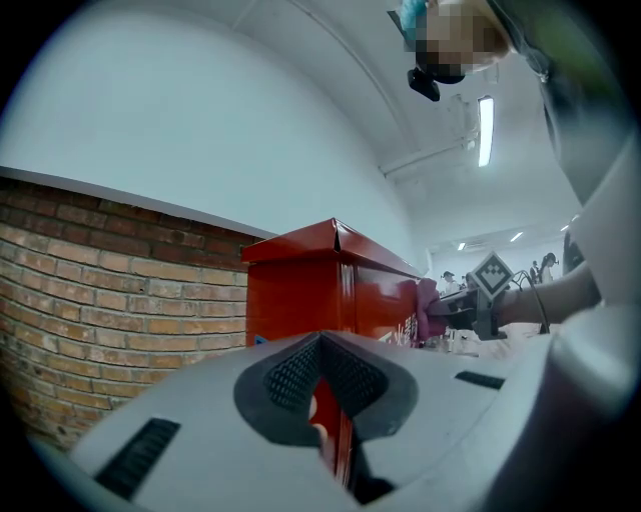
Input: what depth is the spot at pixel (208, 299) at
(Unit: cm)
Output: 44.8 centimetres
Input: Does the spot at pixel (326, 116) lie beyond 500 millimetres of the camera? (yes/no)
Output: Yes
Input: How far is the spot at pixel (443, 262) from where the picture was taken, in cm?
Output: 339.3 centimetres
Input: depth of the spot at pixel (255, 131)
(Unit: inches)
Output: 19.6 inches
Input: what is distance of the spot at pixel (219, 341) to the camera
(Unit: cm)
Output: 44.2 centimetres
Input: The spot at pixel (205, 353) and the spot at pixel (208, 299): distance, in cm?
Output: 19.4 centimetres
